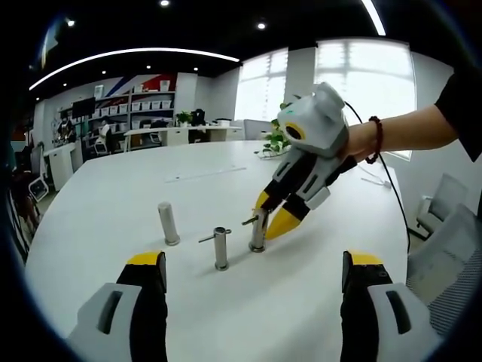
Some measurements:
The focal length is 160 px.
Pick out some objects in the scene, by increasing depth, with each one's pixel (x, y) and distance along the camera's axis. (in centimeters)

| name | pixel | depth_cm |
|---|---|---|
| green potted plant | [278, 144] | 77.9 |
| white office desk | [175, 136] | 260.9 |
| green potted plant | [184, 118] | 309.4 |
| white storage bin | [135, 106] | 359.5 |
| white storage bin | [145, 105] | 381.5 |
| white storage bin | [164, 84] | 401.4 |
| white storage bin | [166, 104] | 425.0 |

